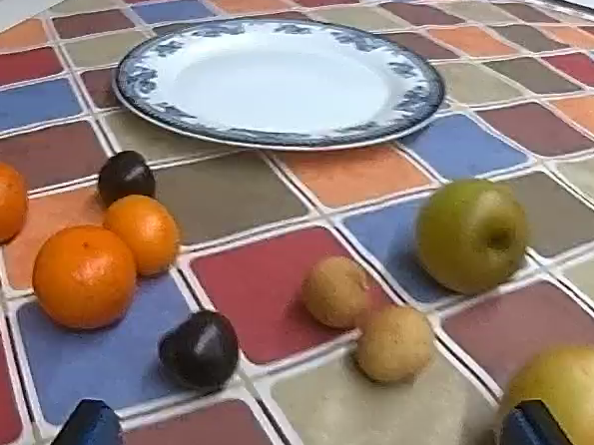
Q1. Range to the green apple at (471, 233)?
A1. Around 23.4cm.

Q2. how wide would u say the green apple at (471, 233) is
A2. About 4.7cm across.

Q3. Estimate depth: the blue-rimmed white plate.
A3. Close to 40.4cm.

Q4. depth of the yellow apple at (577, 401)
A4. Estimated at 16.5cm.

